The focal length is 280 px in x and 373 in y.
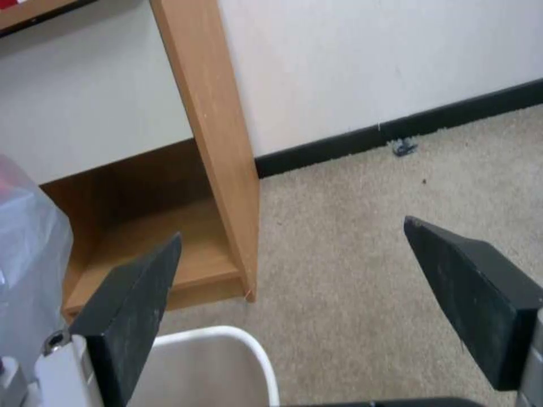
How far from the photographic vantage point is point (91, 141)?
39.6cm

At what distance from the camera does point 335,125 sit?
0.80m

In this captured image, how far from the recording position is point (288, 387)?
0.43m

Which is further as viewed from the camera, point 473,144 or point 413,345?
point 473,144

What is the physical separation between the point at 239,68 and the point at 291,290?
0.44 m

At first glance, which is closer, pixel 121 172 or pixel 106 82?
pixel 106 82

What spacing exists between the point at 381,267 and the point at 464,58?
0.53 m

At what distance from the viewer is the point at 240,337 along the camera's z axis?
185 millimetres

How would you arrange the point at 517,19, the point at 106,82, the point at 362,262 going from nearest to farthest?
the point at 106,82
the point at 362,262
the point at 517,19

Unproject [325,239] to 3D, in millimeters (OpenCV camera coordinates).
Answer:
(118, 59, 607)

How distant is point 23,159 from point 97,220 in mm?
316

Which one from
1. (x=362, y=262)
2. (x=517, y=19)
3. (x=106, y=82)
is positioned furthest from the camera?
(x=517, y=19)

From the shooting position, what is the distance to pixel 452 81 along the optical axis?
756 mm

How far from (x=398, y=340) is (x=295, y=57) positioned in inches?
21.26

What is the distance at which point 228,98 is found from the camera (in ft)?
2.00

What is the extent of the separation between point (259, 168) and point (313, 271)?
0.34m

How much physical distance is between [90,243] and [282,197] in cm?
48.0

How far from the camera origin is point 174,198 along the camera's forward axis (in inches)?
27.97

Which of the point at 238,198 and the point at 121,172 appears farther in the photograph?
the point at 121,172

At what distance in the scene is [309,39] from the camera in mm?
686

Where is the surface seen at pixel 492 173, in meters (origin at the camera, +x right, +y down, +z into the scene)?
(0.513, -0.053, 0.630)

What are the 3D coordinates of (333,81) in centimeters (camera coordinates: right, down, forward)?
(16.5, -24.9, 73.8)

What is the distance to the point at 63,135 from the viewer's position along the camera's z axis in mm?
389
